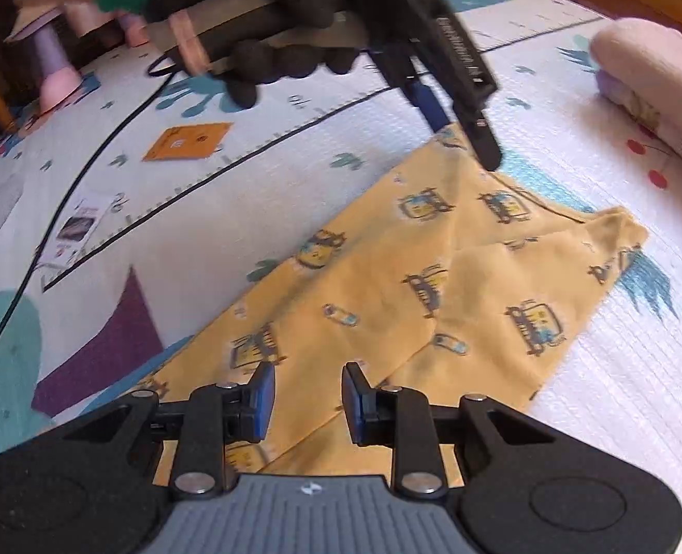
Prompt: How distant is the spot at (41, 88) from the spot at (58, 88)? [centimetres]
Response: 5.0 cm or so.

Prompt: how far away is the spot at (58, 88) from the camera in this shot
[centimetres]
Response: 52.8 cm from the camera.

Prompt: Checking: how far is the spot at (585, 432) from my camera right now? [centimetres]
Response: 16.4 cm from the camera.

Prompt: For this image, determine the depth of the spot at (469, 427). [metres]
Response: About 0.080 m from the camera.

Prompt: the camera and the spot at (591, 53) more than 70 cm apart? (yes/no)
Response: No.

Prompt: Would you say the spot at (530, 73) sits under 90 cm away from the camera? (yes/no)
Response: Yes.

